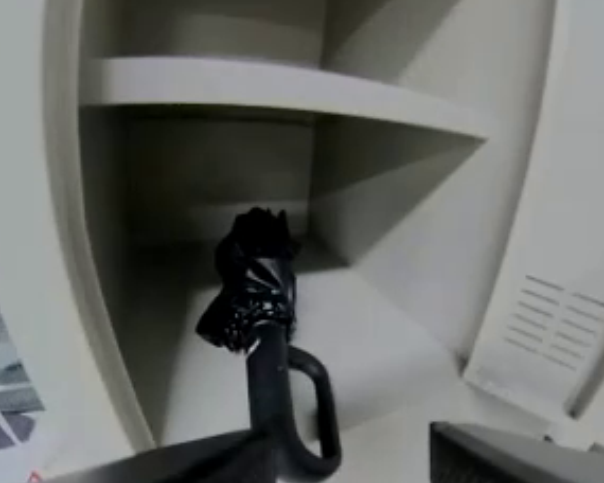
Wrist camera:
Question: How far does the camera sit from the point at (541, 234)? [mm] Number only.
Answer: 188

Question: How far does the camera sit from the point at (321, 183)? [mm] Number only.
Answer: 526

Question: How far does the camera sit from the point at (183, 331)? [mm] Number only.
Answer: 289

Question: How far does the camera sit from the point at (365, 356)? [mm] Number only.
Answer: 265

Question: How far does the camera sit from the point at (166, 342)? [mm] Number only.
Answer: 273

Question: How far does the camera sit from the point at (160, 94)? [mm] Number only.
Answer: 143

Question: Is the point at (594, 371) more distant from the camera than 80 millimeters?
Answer: Yes.

